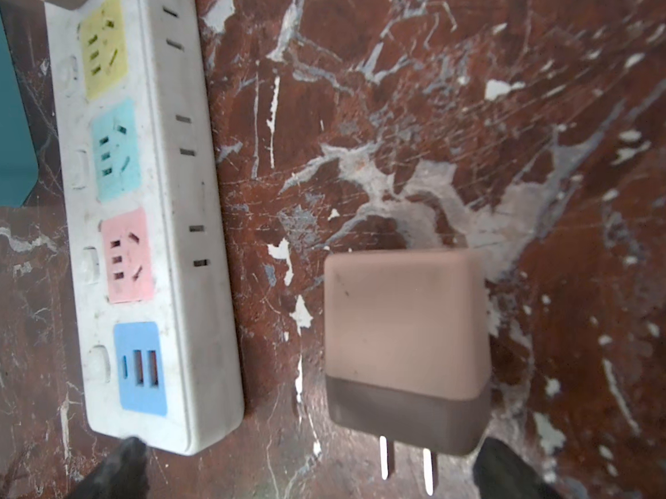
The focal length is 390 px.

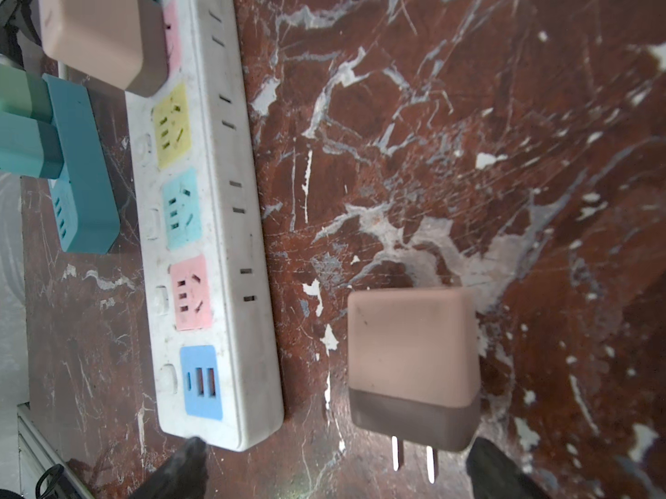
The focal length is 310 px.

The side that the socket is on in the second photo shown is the left.
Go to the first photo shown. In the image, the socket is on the left.
